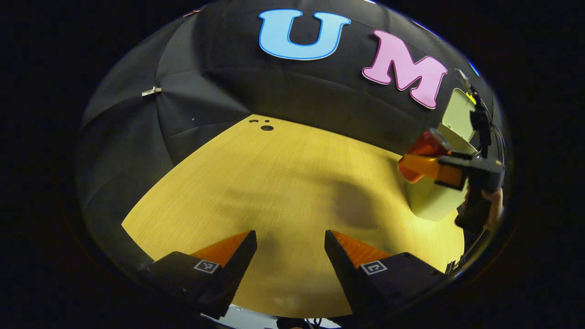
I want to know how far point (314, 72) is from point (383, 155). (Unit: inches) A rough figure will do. They're about 20 in apart.
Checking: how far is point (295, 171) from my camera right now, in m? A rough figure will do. The camera is 0.41 m from point (295, 171).
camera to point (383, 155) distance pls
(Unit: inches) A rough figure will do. Its depth is about 23 in.
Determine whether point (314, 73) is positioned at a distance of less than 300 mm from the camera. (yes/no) No
